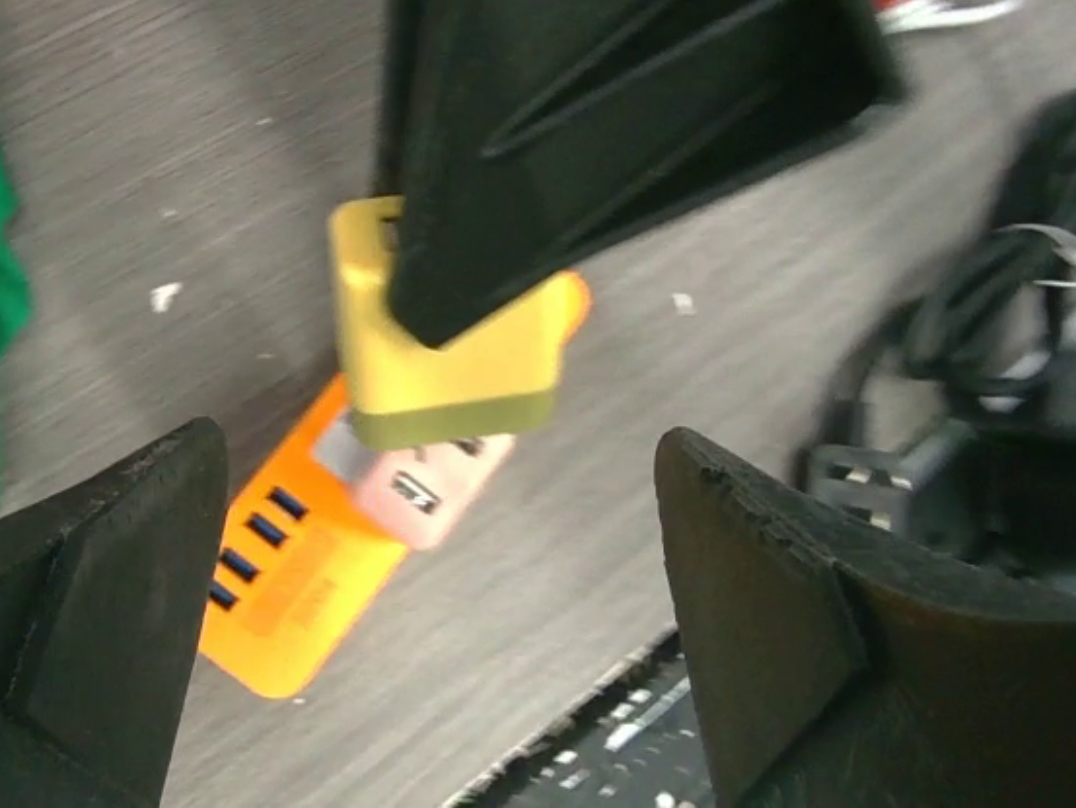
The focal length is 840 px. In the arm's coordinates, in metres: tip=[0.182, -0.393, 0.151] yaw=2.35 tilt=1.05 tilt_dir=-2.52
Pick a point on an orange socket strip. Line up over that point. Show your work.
Orange socket strip: pixel (306, 555)
Where the gripper would land: (418, 450)
Gap right in the picture ≈ -0.013 m
Gap up in the picture ≈ -0.028 m
Picture right, in the arm's axes = (cos(yaw), sin(yaw)) = (cos(2.35), sin(2.35)) = (-0.703, 0.711)
Picture up, in the arm's axes = (-sin(yaw), cos(yaw)) = (-0.711, -0.703)
Move = gap right × picture right + gap up × picture up = -0.013 × (-0.703, 0.711) + (-0.028) × (-0.711, -0.703) = (0.029, 0.010) m
Goal = tip + move = (0.182, -0.393) + (0.029, 0.010) = (0.211, -0.383) m
Length of the move = √(0.029² + 0.010²) = 0.031 m
Lined up before moving (within 0.02 m)? 0.031 ≥ 0.02, so no
